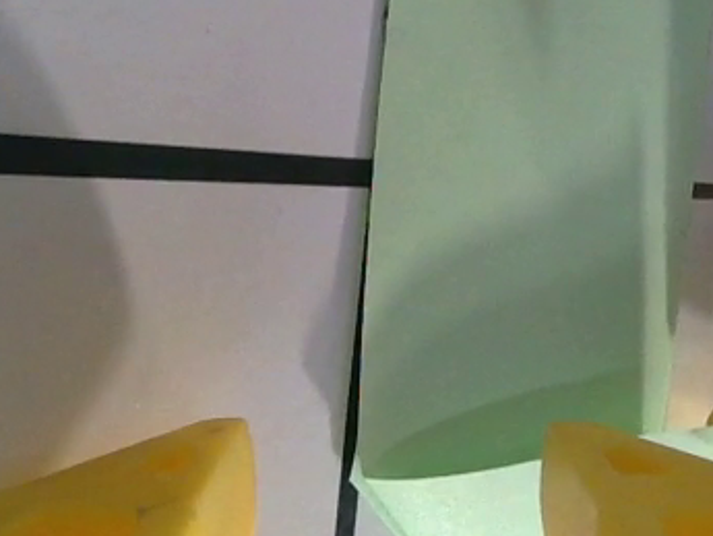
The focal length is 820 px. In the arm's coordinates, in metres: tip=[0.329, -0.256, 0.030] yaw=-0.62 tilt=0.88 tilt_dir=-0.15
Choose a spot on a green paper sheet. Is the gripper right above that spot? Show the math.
Green paper sheet: at (544, 65)
Going straight down, the gripper lands at: (283, 411)
Gap right in the image ≈ 0.056 m
Gap up in the image ≈ 0.046 m
Image right, in the arm's axes = (cos(yaw), sin(yaw)) = (cos(-0.62), sin(-0.62)) = (0.814, -0.581)
Image up, in the arm's axes = (-sin(yaw), cos(yaw)) = (0.581, 0.814)
Move = gap right × image right + gap up × image up = 0.056 × (0.814, -0.581) + 0.046 × (0.581, 0.814) = (0.072, 0.005) m
Target = tip + move = (0.329, -0.256) + (0.072, 0.005) = (0.401, -0.251) m
Distance to move = √(0.072² + 0.005²) = 0.072 m
Lined up (within 0.02 m)? 0.072 ≥ 0.02, so no
